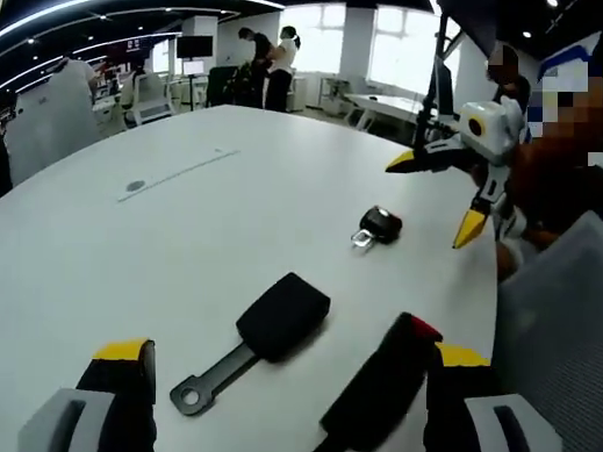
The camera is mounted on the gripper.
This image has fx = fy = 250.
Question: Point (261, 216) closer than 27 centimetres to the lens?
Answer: Nope

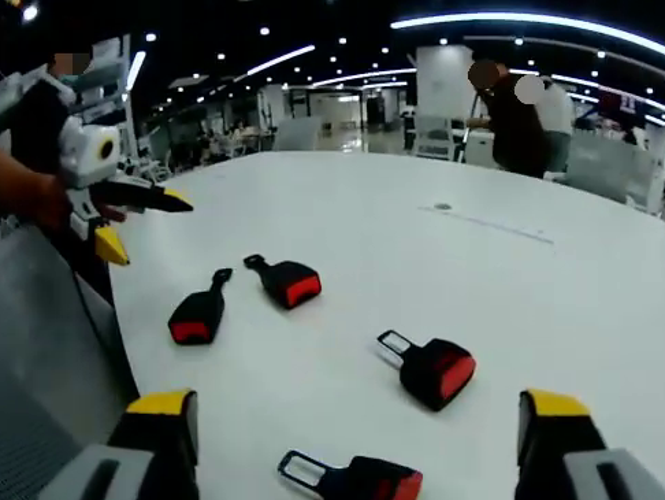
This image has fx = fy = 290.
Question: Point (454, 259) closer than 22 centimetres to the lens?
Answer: Nope

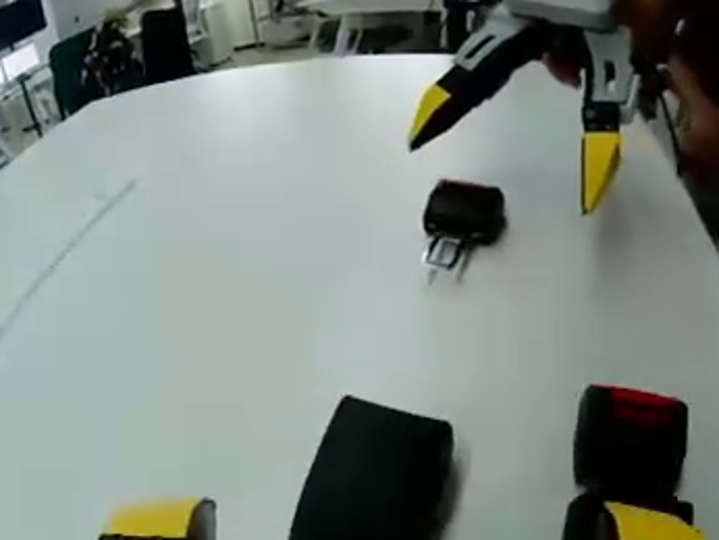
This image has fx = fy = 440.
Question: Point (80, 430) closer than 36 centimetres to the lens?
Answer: Yep

